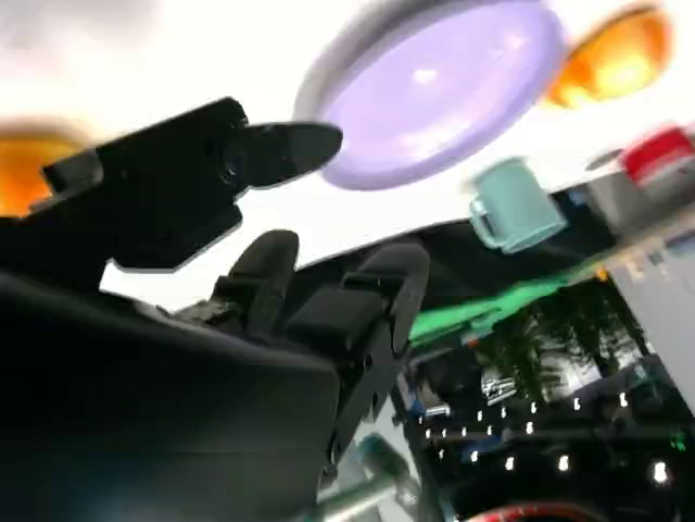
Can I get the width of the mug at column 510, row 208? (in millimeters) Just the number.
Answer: 94
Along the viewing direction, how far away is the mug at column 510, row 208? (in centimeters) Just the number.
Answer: 51.1
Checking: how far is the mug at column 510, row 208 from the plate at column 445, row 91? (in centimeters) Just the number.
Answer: 22.5
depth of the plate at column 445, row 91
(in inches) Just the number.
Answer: 13.1
